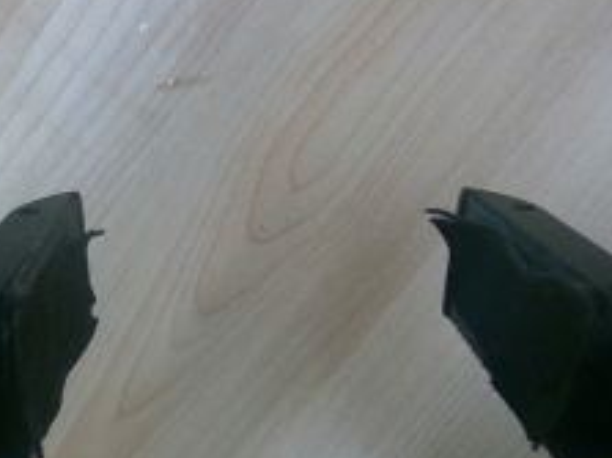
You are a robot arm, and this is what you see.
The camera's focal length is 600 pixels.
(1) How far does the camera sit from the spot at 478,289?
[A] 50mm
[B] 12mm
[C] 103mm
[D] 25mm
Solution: C
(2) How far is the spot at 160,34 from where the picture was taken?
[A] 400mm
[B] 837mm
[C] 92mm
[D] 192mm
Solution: D
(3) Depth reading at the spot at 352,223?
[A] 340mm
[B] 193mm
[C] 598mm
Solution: B
